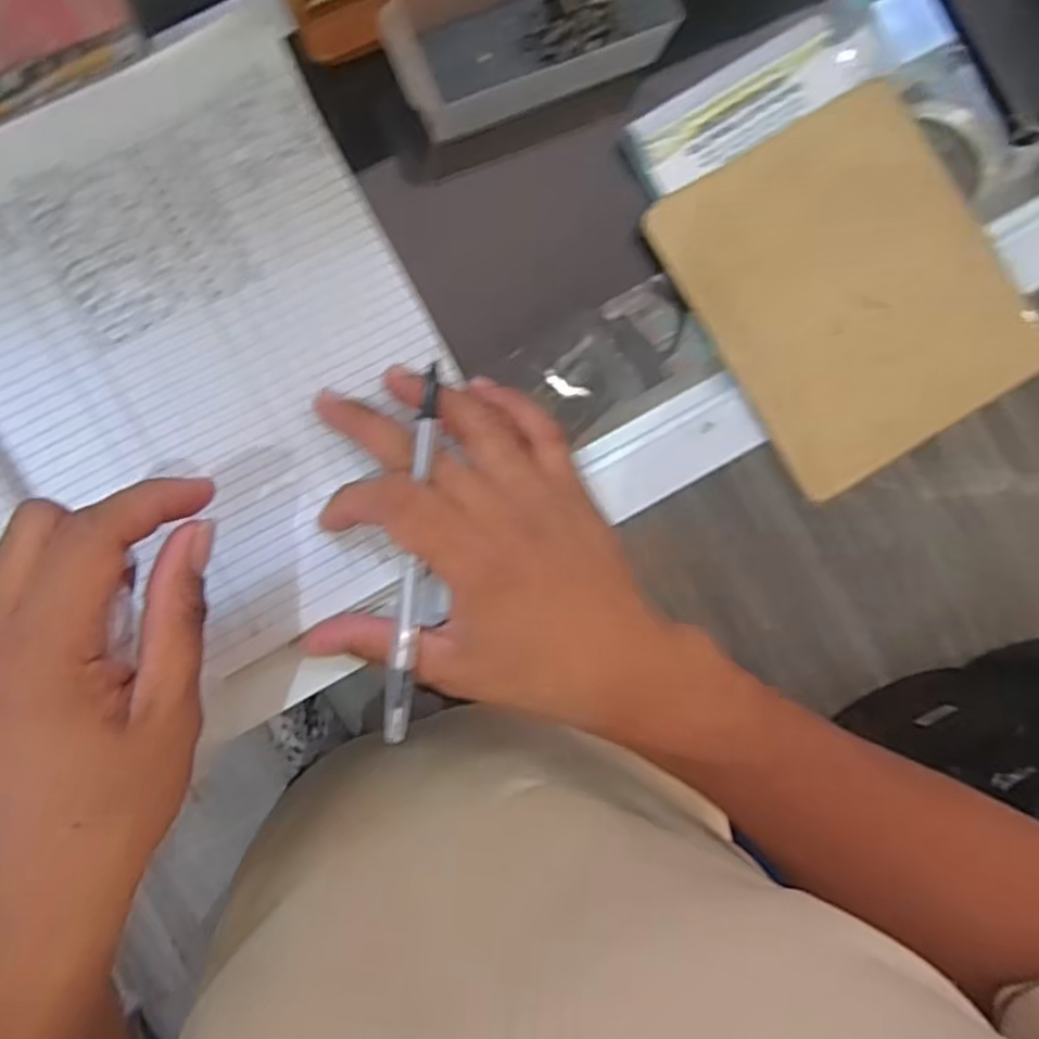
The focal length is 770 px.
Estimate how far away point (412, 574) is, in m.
0.31
